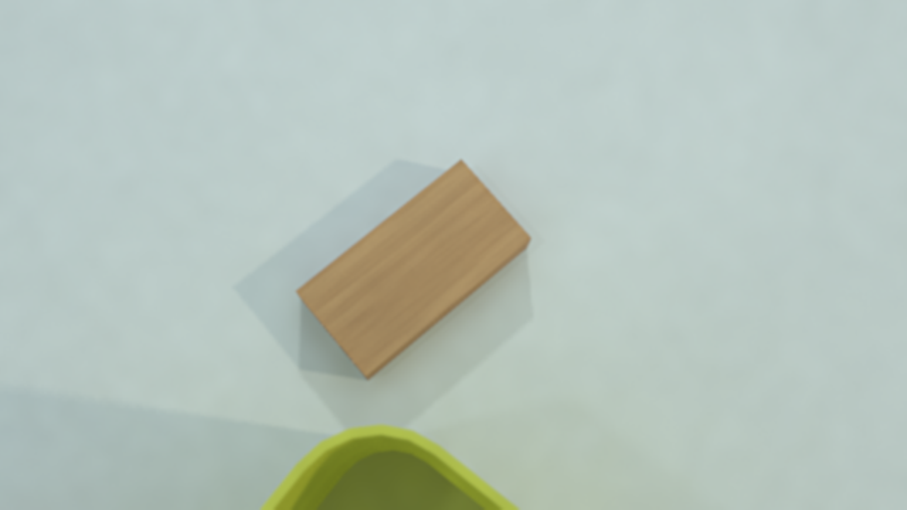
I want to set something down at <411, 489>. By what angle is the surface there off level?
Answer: 0°
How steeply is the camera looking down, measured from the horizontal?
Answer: 76°
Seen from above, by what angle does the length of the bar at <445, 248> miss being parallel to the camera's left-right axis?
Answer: 40°
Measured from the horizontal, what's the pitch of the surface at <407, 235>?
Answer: 0°
